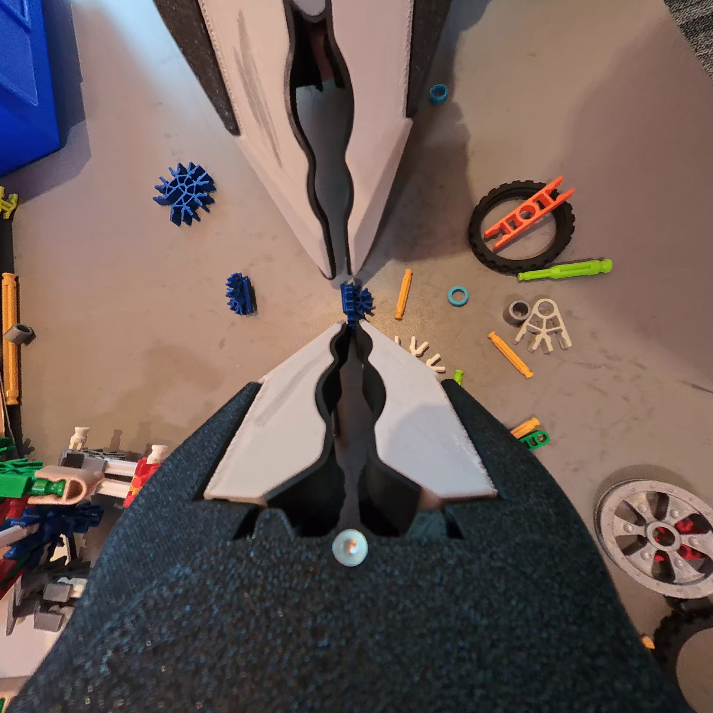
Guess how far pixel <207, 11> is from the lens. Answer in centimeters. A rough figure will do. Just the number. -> 9
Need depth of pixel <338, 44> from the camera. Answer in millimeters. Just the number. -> 93
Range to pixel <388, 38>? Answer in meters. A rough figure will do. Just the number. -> 0.09
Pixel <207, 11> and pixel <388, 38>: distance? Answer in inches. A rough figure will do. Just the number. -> 2
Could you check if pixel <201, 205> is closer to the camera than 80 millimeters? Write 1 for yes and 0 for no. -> 0
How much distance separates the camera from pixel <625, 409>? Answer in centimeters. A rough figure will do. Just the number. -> 13
